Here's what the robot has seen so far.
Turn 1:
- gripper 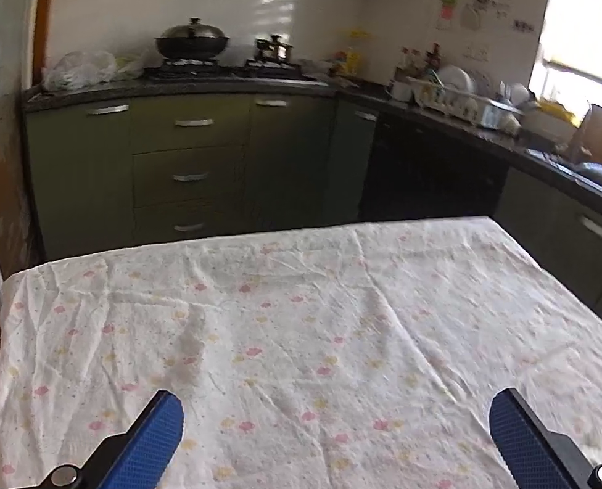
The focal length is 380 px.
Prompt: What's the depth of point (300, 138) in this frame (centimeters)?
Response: 162.1 cm

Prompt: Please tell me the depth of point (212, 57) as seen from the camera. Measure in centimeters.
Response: 148.6 cm

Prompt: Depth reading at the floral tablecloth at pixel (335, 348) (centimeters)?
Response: 29.0 cm

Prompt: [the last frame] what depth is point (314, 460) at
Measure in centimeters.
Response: 20.0 cm

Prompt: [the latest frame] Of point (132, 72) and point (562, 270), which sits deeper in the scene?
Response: Point (132, 72)

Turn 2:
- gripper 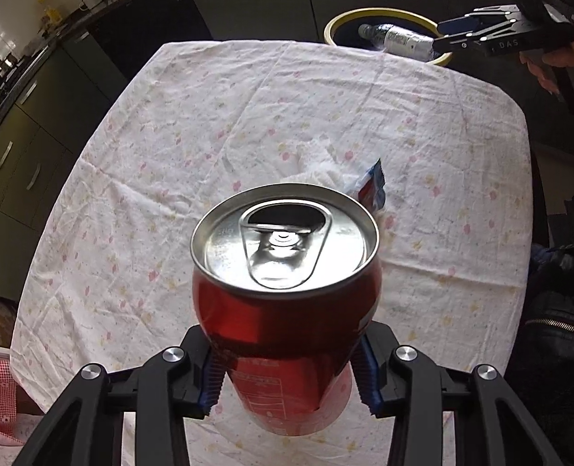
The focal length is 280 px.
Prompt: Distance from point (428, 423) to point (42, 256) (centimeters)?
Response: 44.6 cm

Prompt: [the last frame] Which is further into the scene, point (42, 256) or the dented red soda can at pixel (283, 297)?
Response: Point (42, 256)

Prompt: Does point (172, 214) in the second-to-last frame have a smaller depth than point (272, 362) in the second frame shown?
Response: No

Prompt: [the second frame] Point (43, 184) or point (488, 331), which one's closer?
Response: Point (488, 331)

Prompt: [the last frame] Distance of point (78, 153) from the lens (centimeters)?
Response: 122.5 cm

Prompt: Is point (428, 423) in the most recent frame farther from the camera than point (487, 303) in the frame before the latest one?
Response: No

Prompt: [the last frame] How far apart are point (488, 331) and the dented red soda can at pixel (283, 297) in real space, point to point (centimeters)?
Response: 20.4 cm

